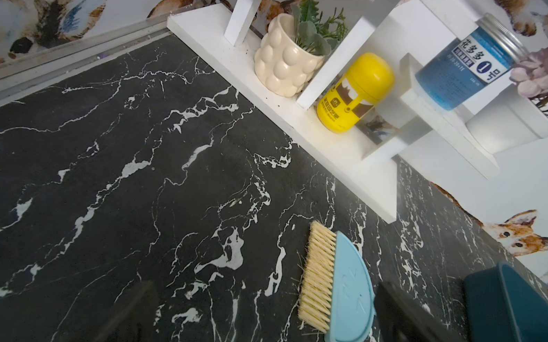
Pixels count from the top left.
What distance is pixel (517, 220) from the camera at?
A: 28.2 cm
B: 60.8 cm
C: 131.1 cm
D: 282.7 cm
B
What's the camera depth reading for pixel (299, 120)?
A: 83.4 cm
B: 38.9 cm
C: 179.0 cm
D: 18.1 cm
B
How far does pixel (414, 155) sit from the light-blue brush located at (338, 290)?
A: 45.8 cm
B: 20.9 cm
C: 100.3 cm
A
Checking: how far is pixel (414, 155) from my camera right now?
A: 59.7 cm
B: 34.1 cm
A
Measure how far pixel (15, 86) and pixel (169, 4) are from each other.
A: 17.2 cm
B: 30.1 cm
B
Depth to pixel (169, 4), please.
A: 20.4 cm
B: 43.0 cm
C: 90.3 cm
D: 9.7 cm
B
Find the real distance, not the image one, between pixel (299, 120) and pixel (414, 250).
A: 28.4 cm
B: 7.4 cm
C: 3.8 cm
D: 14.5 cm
A
